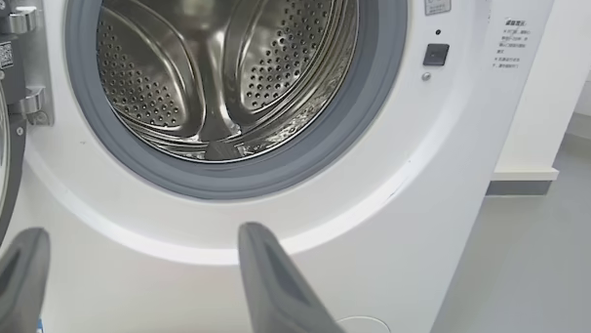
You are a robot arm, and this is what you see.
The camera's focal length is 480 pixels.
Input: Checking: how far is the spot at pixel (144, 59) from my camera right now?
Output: 81.7 cm
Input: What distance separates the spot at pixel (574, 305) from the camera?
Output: 101.0 cm
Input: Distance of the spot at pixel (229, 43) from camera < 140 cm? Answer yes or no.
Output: yes
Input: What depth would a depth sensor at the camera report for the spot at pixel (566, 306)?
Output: 100.0 cm
